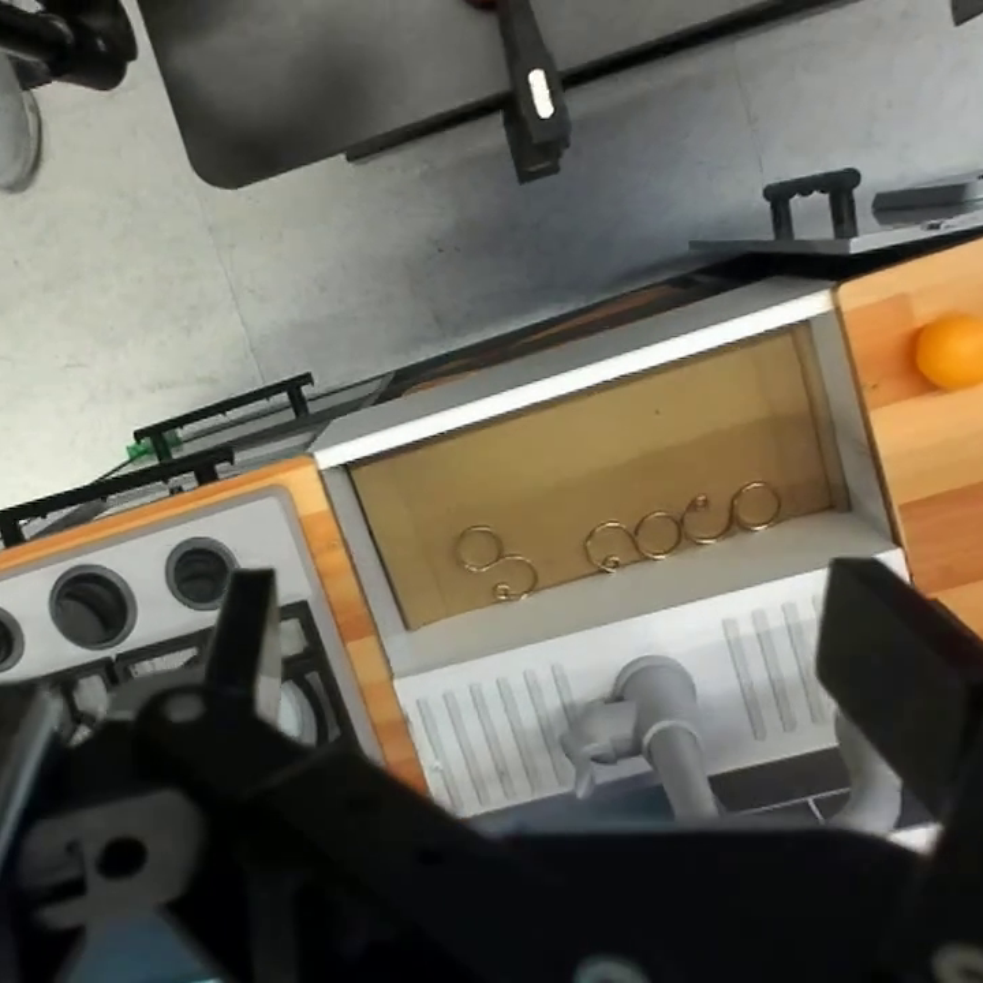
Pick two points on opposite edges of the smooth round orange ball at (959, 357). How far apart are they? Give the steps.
Physical span ≈ 4.5 cm
Edges: (954, 314), (964, 388)
Span in the image = √((964 − 954)² + (388 − 314)²) = 75 px
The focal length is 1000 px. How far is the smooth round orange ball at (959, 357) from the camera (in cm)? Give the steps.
Depth = focal length × physical span / span in the image = 1000 × 4.5 / 75 = 60.0 cm
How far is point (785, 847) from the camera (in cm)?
9.3
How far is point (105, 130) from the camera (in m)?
1.185
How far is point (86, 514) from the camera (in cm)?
74.4
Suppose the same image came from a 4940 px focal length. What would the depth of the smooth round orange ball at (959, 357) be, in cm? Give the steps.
Depth = focal length × physical span / span in the image = 4940 × 4.5 / 75 = 296.4 cm
